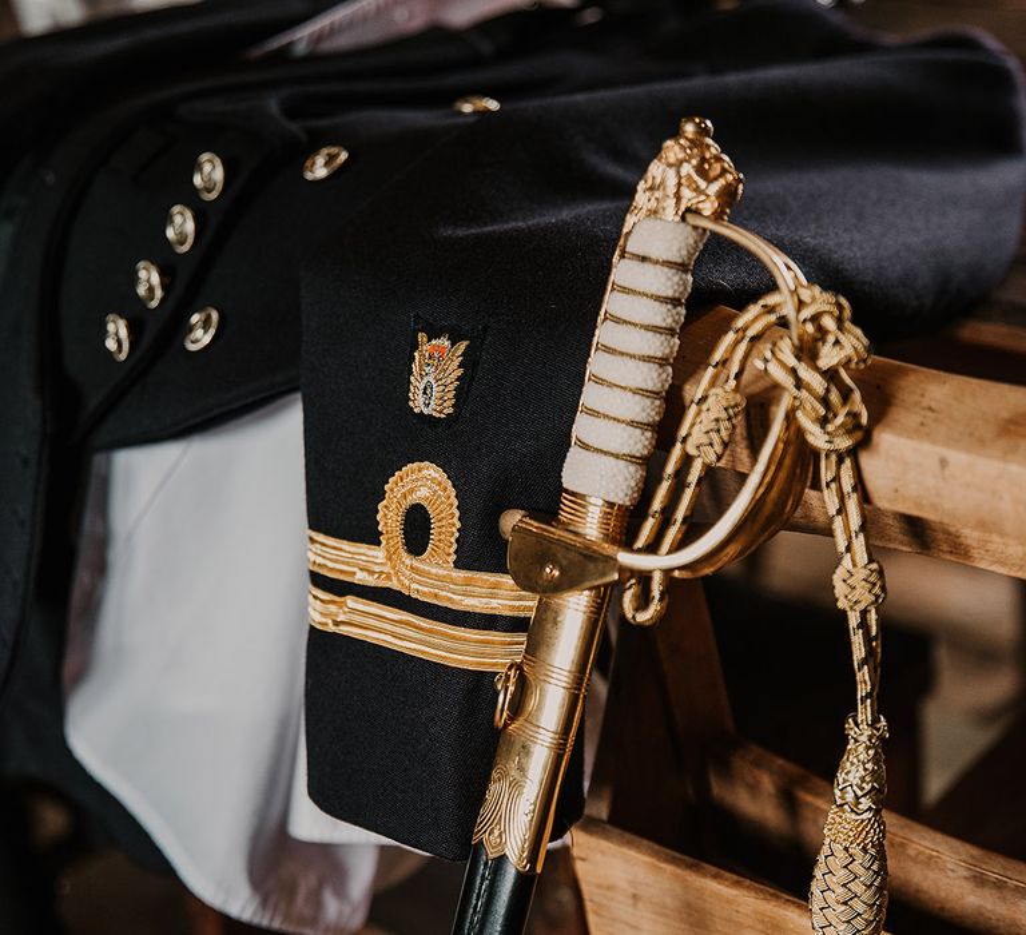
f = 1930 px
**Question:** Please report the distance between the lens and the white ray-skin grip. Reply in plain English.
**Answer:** Its depth is about 68.4 centimetres.

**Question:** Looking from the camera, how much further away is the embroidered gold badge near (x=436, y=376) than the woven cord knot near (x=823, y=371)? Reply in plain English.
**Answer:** Just about 11.1 centimetres.

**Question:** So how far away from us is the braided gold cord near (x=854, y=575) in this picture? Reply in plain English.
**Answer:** 68.4 centimetres, roughly.

